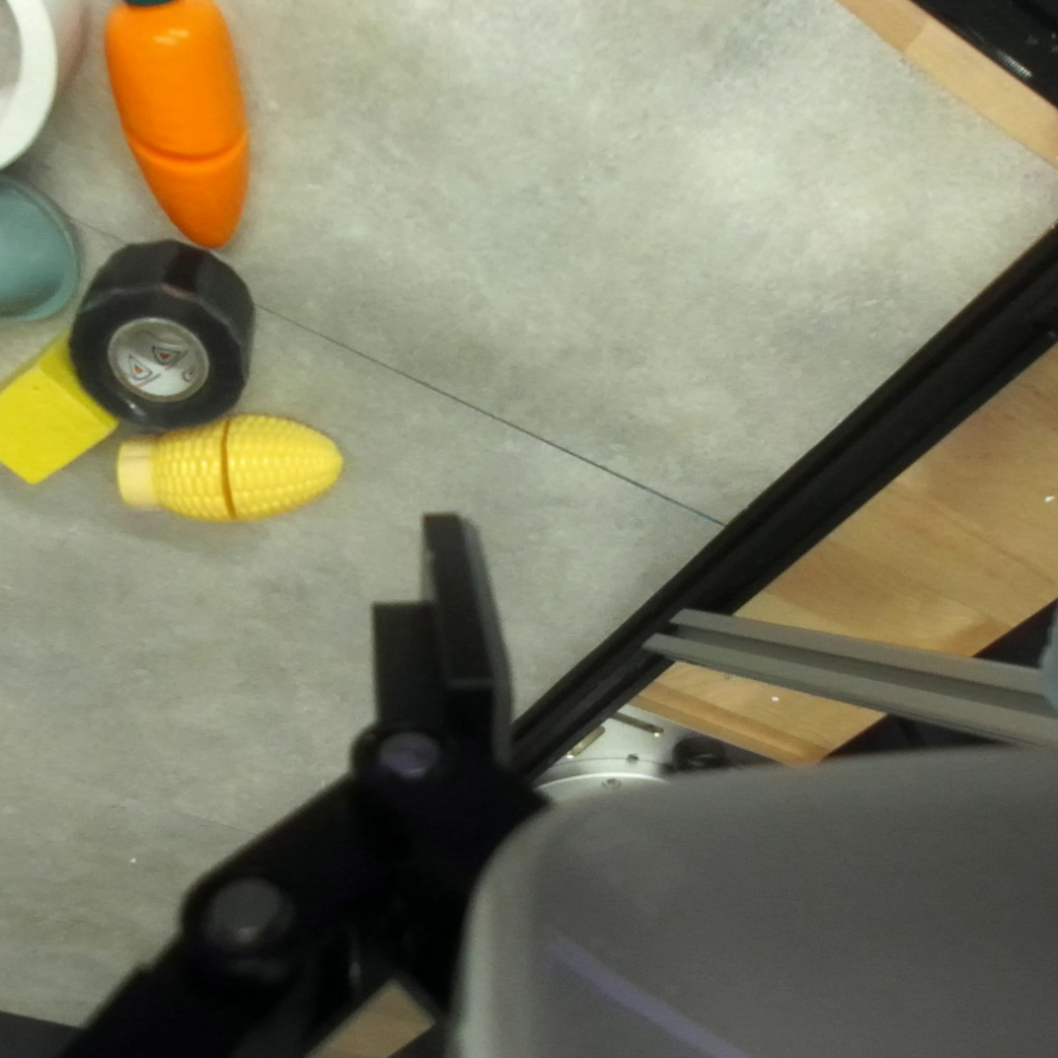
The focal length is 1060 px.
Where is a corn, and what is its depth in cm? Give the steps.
Pixel: (236, 468)
Edge pixels: (121, 497), (336, 446)
Apparent size = √((336 − 121)² + (497 − 446)²) = 221 px
Physical size ≈ 8.0 cm
Depth = focal length × physical size ÷ apparent size = 1060 × 8.0 ÷ 221 = 38.4 cm
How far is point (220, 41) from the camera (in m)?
0.28
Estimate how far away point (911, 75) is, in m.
0.30
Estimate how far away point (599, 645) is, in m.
0.47
